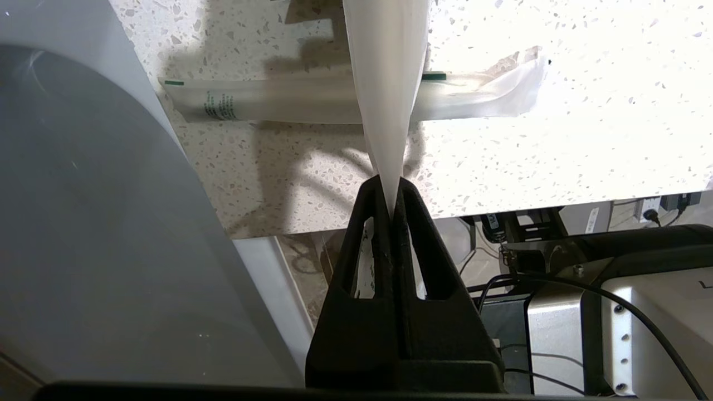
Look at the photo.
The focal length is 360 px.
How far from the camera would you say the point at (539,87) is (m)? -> 0.216 meters
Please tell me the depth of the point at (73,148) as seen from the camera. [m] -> 0.975 meters
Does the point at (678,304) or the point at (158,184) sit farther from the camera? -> The point at (158,184)
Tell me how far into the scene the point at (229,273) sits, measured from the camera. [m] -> 1.241 meters
